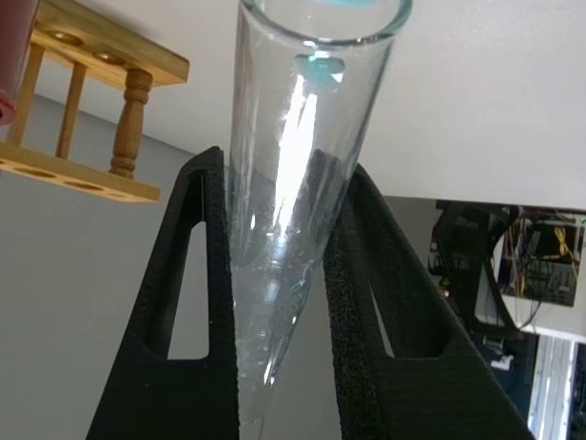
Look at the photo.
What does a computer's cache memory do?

It keeps frequently used data close to the processor so it can be reached more quickly.

How far from the spot at pixel [582, 87] is the point seen at [571, 25]? Spell it out.

Seven centimetres

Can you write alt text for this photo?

A black gripper holds a clear glass vessel, with a wooden rack on one side and exposed wiring on the other.

The spot at pixel [327, 417] to the spot at pixel [464, 26], how far? Spell it out.

Seventy-four centimetres

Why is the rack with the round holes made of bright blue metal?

It isn't blue metal; the rack looks like light brown wood.

How far into the scene is the point seen at [571, 25], counting from the camera? Spell it out.

Twenty-five centimetres

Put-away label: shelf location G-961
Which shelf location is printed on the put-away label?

G-961

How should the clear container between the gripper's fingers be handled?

Hold it gently but securely and avoid knocking it, since it looks like glass and could break.

